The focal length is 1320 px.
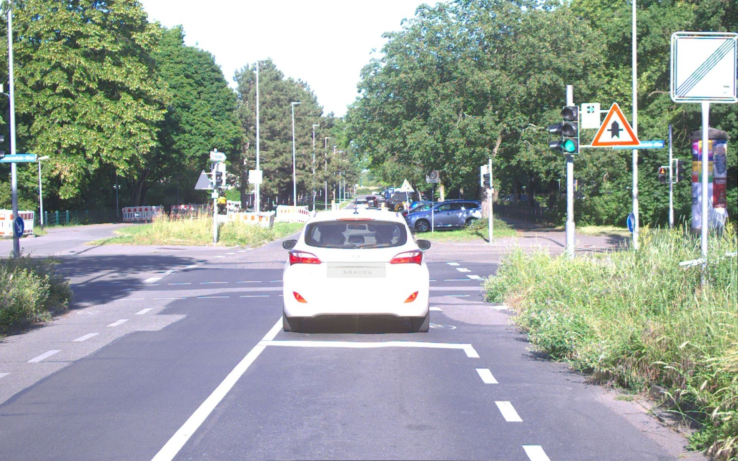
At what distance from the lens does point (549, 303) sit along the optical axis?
16906 millimetres

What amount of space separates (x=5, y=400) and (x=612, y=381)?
16.7 feet

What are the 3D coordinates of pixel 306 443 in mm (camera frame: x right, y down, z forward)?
(-403, 1440, 8784)

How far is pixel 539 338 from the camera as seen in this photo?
1326cm

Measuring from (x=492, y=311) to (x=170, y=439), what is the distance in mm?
10769

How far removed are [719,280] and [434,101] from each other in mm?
45295

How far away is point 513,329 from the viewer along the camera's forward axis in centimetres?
1670

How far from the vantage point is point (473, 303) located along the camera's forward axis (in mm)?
20686

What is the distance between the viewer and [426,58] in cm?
5587

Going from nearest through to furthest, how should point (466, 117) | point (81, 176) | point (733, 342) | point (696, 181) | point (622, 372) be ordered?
point (733, 342)
point (622, 372)
point (466, 117)
point (696, 181)
point (81, 176)

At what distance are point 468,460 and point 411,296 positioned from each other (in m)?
6.80

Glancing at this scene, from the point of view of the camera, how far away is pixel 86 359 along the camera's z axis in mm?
13723

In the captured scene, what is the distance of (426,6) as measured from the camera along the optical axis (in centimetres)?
5963

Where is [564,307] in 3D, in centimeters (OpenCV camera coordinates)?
(216, 89, 1445)

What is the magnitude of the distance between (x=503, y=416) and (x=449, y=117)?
4562cm

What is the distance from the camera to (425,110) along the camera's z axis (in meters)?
58.0

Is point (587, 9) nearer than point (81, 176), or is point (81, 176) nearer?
point (587, 9)

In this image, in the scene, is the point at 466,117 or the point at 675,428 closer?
the point at 675,428

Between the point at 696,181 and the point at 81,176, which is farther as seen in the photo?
the point at 81,176

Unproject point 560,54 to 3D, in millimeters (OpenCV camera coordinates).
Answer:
(8142, -7121, 55170)

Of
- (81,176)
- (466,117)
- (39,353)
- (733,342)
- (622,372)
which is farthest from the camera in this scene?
(81,176)

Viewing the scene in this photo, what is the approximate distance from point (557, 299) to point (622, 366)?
18.8ft

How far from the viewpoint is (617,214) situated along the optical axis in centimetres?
6512
